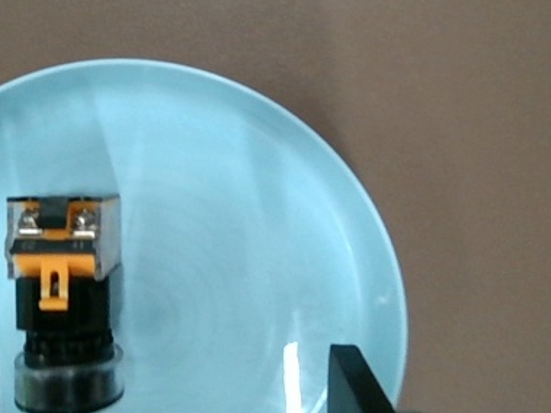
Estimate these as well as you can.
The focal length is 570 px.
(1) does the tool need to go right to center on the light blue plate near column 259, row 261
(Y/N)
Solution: Y
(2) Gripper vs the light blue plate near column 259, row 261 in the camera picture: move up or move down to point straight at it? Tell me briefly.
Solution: Up, in its own frame.
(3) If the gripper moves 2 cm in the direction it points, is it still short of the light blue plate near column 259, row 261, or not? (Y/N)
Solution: Y
